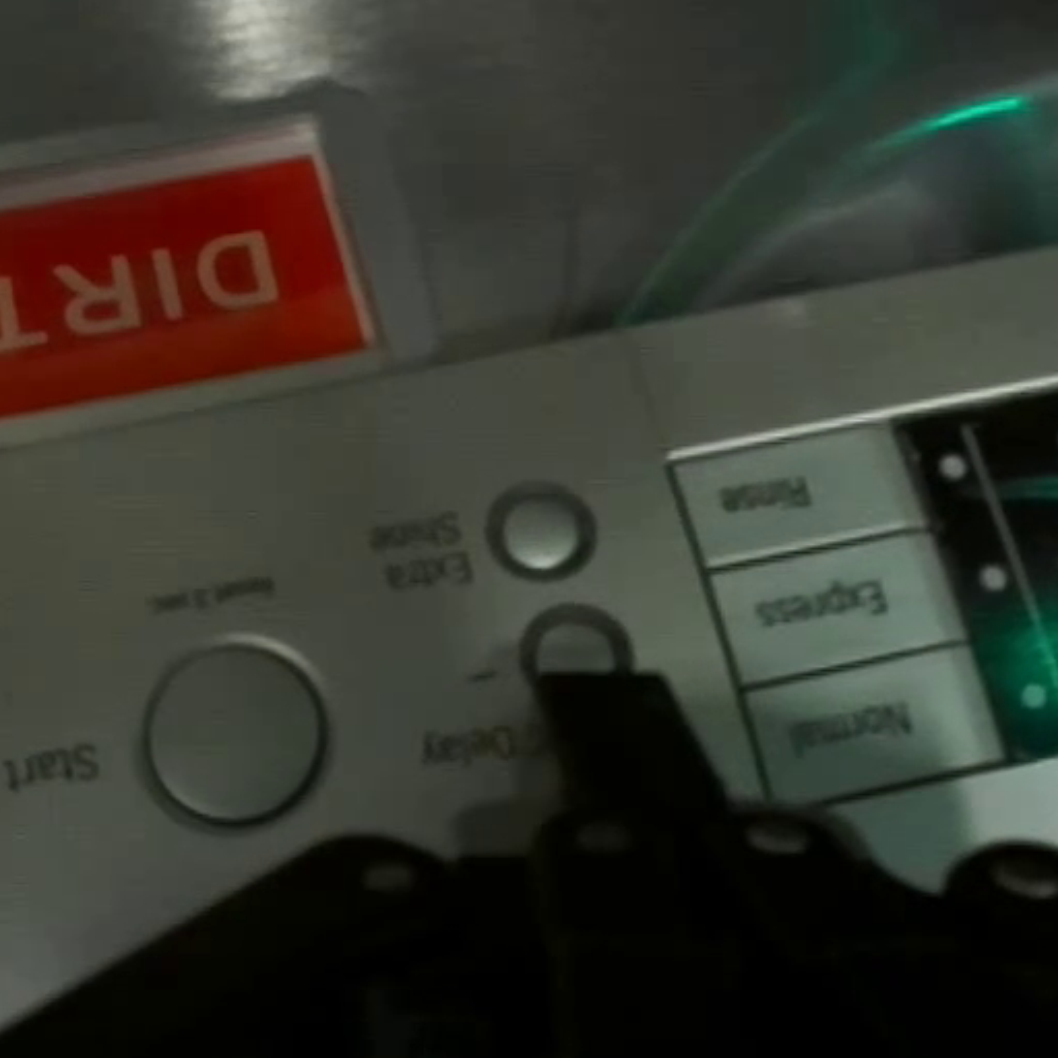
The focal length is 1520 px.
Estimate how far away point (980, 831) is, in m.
0.175
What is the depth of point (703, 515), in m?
0.185
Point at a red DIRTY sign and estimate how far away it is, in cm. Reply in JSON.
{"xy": [81, 298], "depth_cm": 20.8}
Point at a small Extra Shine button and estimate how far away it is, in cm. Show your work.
Position in the image: (542, 534)
Endpoints: (486, 532), (594, 532)
Span in the image = 594 - 486 = 108 px
Real span ≈ 1.3 cm
Distance = focal length × real span / span in the image = 1520 × 1.3 / 108 = 18.3 cm
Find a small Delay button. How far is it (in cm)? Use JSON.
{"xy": [577, 645], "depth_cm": 18.0}
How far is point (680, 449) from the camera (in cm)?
18.9
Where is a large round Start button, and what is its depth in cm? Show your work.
Position in the image: (238, 728)
Endpoints: (144, 765), (322, 705)
Span in the image = √((322 - 144)² + (765 - 705)²) = 188 px
Real span ≈ 2.2 cm
Distance = focal length × real span / span in the image = 1520 × 2.2 / 188 = 17.8 cm
